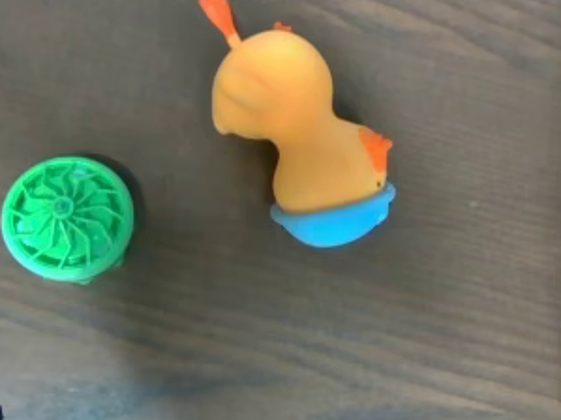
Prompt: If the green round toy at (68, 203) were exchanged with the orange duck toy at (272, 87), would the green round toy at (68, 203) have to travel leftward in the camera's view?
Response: no

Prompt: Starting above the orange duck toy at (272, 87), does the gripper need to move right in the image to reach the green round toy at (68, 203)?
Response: no

